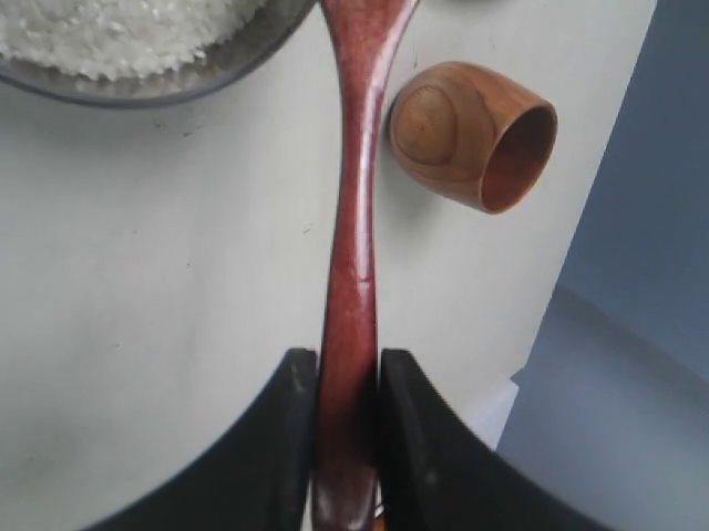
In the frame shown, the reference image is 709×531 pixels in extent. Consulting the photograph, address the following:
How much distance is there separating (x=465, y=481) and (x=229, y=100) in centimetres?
21.6

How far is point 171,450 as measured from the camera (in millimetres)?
353

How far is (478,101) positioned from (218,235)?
0.151m

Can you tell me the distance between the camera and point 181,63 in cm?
17.1

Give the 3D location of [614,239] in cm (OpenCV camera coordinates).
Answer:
(43.0, -0.6, 90.5)

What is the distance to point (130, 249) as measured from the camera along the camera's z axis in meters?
0.255

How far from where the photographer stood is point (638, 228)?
862mm

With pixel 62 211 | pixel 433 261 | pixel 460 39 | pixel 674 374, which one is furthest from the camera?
pixel 674 374

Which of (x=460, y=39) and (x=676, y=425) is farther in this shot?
(x=676, y=425)

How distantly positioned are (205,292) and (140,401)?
74 mm

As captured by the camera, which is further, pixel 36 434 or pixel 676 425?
pixel 676 425

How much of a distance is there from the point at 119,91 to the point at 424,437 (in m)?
0.129

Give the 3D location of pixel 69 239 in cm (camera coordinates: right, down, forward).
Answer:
(-12.0, -0.2, 23.4)

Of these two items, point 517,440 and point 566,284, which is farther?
point 517,440

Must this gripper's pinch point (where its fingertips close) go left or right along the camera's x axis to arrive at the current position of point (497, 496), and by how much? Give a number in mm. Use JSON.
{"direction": "right", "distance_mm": 18}

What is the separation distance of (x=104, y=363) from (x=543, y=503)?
263 mm

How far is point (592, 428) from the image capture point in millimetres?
1164

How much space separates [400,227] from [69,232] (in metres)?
0.224

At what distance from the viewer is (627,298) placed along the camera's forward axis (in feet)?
3.087

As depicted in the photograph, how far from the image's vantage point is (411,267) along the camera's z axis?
43.4 cm

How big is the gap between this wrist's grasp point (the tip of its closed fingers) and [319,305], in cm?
26.0

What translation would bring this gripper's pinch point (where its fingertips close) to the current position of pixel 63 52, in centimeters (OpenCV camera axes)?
(-7.6, -8.3, 2.6)

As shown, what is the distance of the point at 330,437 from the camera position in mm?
102

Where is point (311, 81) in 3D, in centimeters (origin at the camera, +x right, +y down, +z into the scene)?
(-2.1, -8.2, 27.6)

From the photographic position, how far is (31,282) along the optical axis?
232mm

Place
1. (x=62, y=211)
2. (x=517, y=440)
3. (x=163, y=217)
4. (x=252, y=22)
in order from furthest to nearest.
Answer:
(x=517, y=440) > (x=163, y=217) > (x=62, y=211) > (x=252, y=22)

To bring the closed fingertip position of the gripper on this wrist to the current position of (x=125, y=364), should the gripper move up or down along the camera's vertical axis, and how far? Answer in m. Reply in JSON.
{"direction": "down", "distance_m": 0.032}
